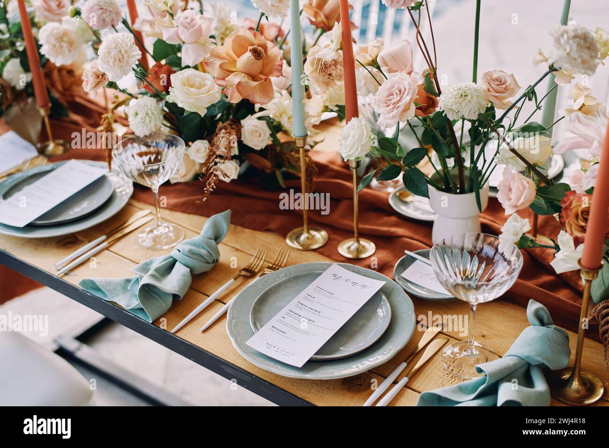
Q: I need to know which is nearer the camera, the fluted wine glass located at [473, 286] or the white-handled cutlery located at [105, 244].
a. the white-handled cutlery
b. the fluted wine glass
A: b. the fluted wine glass
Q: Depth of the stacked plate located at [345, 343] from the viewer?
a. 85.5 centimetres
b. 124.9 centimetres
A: b. 124.9 centimetres
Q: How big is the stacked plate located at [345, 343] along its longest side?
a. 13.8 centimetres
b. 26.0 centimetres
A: b. 26.0 centimetres
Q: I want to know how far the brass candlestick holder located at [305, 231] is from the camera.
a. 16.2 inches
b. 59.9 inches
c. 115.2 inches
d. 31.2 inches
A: b. 59.9 inches
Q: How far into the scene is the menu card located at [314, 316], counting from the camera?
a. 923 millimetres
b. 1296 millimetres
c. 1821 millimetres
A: b. 1296 millimetres
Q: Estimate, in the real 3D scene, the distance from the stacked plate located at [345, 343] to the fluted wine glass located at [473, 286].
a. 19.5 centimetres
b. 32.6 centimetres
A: a. 19.5 centimetres
